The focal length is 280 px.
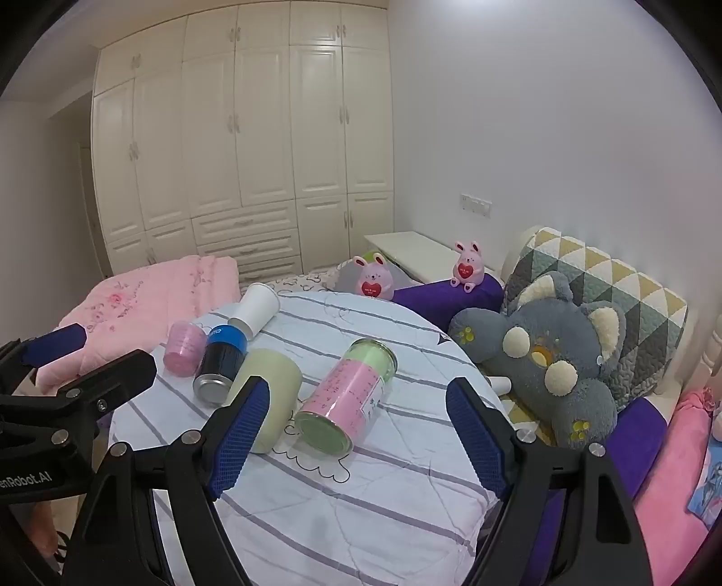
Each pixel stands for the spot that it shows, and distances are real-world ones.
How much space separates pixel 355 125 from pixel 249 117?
2.519 ft

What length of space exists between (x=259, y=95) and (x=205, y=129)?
0.436 m

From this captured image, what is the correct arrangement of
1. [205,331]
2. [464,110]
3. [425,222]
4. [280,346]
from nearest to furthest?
[280,346], [205,331], [464,110], [425,222]

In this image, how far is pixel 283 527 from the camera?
0.615 feet

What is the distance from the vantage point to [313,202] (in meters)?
1.927

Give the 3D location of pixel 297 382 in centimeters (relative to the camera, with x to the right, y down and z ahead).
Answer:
(-6.8, 8.5, 31.0)

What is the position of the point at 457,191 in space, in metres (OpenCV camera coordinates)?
(0.565, -0.658, 1.390)

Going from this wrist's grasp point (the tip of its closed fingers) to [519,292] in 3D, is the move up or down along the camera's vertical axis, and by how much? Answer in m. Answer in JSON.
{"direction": "up", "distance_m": 0.093}

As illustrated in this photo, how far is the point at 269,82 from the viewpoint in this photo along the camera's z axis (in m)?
1.369

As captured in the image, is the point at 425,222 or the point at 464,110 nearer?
the point at 464,110

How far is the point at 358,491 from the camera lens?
0.225 metres

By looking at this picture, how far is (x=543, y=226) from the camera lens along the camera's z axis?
916 millimetres

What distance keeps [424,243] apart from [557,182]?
0.980 m

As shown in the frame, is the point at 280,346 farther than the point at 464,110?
No

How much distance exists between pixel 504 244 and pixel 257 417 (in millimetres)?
1339

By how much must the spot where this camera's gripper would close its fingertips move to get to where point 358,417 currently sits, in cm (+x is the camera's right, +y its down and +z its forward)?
(0.1, 6.8, 12.6)

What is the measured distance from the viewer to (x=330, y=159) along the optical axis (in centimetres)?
181.1

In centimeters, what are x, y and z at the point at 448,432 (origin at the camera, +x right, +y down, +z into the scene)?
(10.4, 13.8, 28.0)

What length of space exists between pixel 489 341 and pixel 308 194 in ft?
5.381

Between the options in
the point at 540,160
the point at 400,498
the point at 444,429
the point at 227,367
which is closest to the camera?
the point at 400,498

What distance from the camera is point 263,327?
0.462m

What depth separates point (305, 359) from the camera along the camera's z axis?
40.6cm

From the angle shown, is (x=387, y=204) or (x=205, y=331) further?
(x=387, y=204)

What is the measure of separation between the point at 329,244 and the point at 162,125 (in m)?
1.615

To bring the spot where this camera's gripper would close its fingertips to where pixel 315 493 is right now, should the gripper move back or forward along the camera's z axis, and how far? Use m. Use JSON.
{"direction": "forward", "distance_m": 0.094}

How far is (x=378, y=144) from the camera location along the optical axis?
185.1 centimetres

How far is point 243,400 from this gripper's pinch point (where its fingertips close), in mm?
56
